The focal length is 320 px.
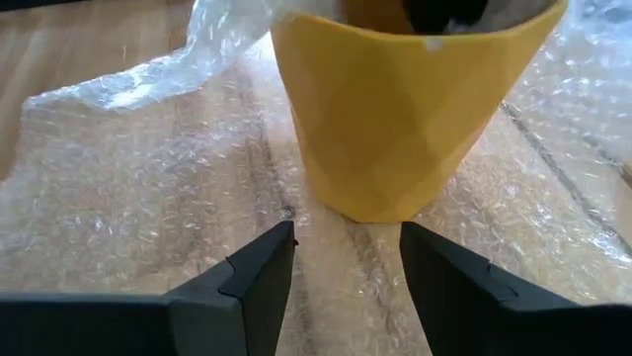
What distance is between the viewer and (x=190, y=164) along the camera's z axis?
0.177 m

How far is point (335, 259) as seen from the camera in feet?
0.464

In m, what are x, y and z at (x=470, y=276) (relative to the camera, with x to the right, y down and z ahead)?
(0.032, 0.020, 0.067)

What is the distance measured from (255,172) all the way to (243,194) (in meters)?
0.015

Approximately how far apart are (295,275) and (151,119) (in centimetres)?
14.0

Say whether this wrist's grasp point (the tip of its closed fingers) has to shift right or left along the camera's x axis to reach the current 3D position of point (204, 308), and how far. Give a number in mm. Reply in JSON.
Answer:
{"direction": "left", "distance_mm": 25}

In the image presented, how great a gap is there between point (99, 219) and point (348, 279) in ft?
0.411

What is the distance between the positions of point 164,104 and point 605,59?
0.309 metres

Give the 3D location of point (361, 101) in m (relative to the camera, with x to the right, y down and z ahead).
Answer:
(0.012, -0.022, 0.090)

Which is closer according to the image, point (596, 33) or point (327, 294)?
point (327, 294)

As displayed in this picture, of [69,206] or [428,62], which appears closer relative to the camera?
[428,62]

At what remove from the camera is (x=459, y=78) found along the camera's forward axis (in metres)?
0.081

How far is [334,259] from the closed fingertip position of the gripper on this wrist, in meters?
0.036

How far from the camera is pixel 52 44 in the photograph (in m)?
0.260

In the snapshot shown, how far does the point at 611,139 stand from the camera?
180 mm

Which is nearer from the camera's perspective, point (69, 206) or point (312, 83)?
point (312, 83)

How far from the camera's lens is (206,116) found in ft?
0.658

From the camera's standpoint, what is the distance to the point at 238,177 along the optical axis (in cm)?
17.1

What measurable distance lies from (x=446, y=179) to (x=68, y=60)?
28.7cm

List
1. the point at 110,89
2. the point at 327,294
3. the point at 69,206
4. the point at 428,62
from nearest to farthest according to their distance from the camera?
the point at 428,62 → the point at 327,294 → the point at 69,206 → the point at 110,89

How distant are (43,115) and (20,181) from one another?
0.188ft

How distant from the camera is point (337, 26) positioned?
0.248ft

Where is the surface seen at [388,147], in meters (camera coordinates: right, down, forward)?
(0.022, -0.011, 0.102)

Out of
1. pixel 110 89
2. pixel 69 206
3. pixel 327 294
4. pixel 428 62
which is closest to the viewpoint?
pixel 428 62

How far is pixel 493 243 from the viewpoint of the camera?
14.4 cm

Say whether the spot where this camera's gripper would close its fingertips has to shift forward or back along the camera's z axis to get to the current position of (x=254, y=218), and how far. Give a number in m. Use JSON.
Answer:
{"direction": "forward", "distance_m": 0.046}

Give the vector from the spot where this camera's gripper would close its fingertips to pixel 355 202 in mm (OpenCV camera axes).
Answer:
(6, -10, 27)
